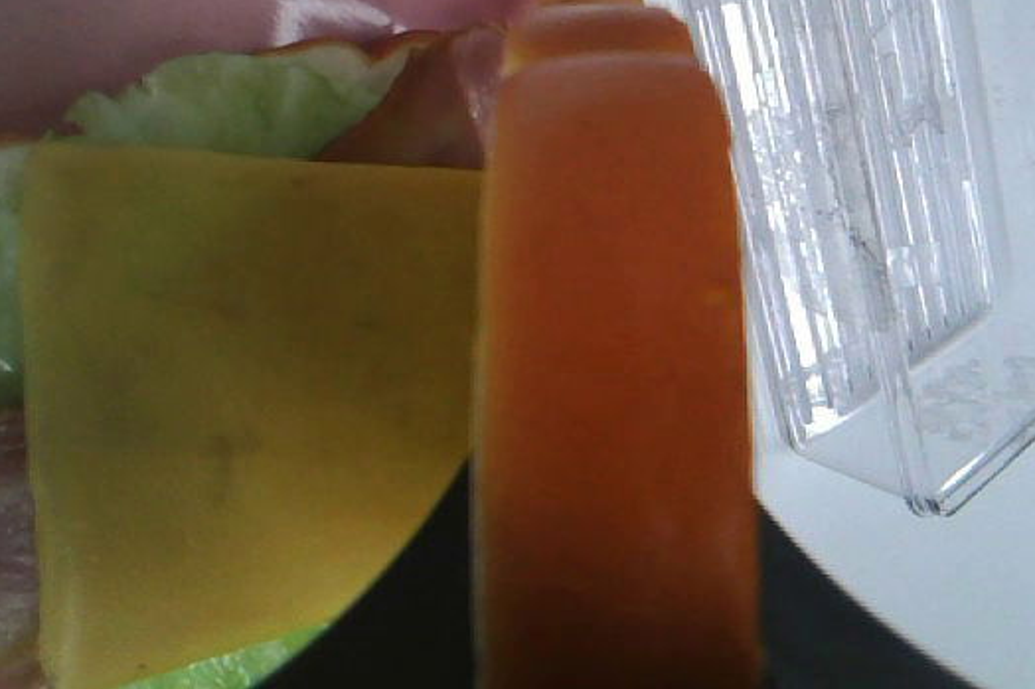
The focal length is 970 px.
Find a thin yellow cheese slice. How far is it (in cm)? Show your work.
Pixel: (251, 324)
Opposite edges: (231, 647), (253, 158)
Size in pixels = sqrt((253 - 231)**2 + (647 - 158)**2) = 489 px
True size ~ 7.7 cm
Depth = focal length * true size / size in pixels = 970 * 7.7 / 489 = 15.3 cm
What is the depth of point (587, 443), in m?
0.063
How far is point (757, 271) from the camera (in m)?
0.281
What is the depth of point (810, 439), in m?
0.298
